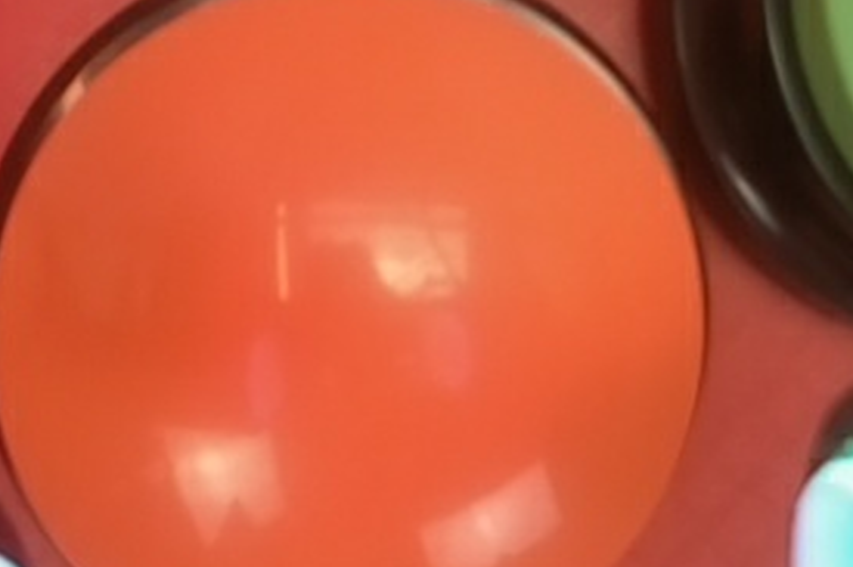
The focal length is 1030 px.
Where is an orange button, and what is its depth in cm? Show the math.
Position in the image: (345, 292)
Edge pixels: (2, 232), (689, 409)
Apparent size = √((689 − 2)² + (409 − 232)²) = 709 px
Physical size ≈ 6.9 cm
Depth = focal length × physical size ÷ apparent size = 1030 × 6.9 ÷ 709 = 10.0 cm
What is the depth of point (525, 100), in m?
0.101
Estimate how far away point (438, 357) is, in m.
0.099
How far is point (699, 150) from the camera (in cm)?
12.9
